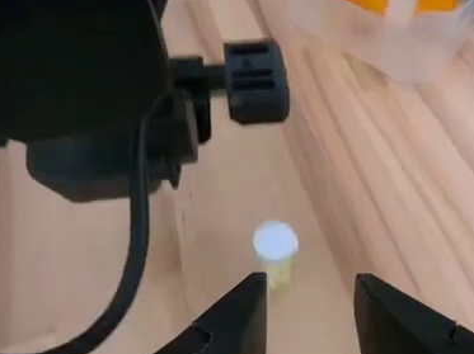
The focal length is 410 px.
Q1. aim check on the white cap at (275, 236), tolerance 0.9 inches
(Y/N)
A1. N.

